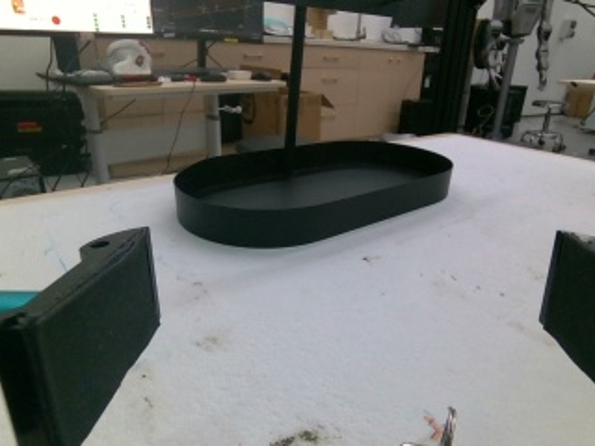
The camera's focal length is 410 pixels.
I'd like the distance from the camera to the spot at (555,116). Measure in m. Its depth is about 4.501 m.
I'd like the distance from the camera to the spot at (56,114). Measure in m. Its depth is about 1.969 m.
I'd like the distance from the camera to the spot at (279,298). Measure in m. Its depth is about 0.235 m.
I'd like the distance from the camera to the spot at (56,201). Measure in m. Its depth is about 0.359 m.
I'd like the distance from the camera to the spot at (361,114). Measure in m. Its depth is about 3.192 m.
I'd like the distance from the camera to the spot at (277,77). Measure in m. Its depth is about 2.165 m.
